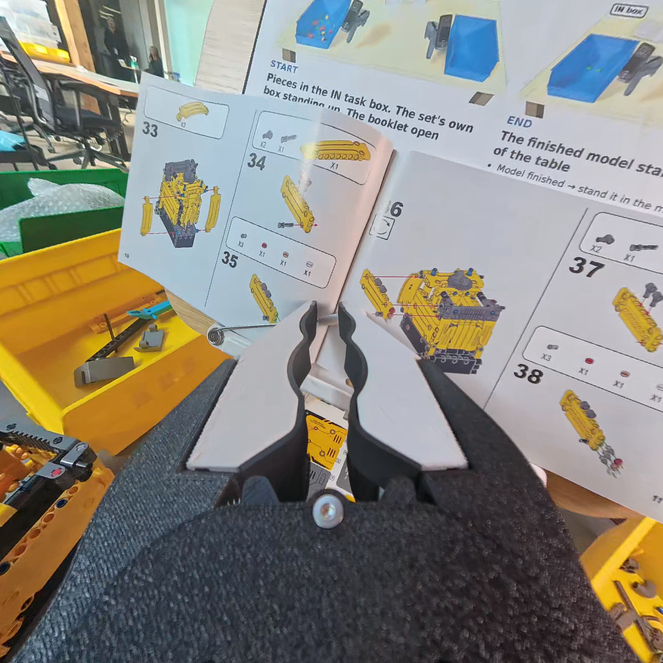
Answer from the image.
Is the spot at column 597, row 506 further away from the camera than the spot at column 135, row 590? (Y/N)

Y

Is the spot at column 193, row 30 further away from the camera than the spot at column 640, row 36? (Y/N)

Y

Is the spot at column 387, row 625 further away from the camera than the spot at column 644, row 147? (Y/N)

N

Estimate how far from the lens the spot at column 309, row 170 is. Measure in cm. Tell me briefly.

Estimated at 14.2 centimetres.

